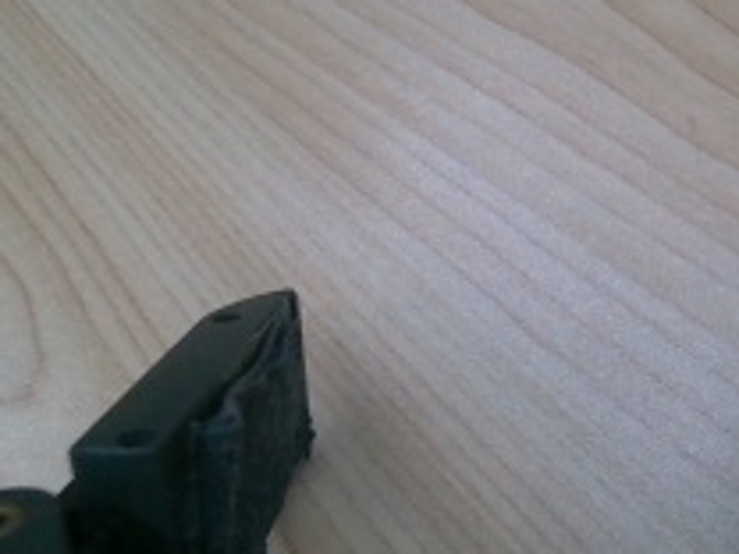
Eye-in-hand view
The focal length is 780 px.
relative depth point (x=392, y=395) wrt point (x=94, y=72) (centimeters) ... -4.0
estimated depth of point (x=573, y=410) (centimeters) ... 10.4
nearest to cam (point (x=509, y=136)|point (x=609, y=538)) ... point (x=609, y=538)
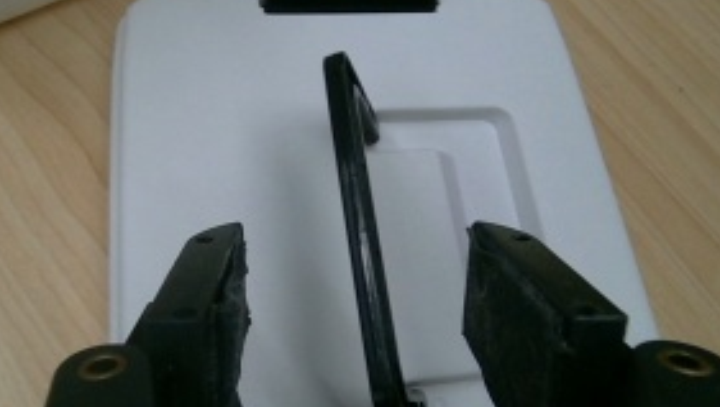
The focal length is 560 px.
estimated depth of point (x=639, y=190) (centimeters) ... 24.7
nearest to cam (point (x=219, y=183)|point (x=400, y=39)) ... point (x=219, y=183)
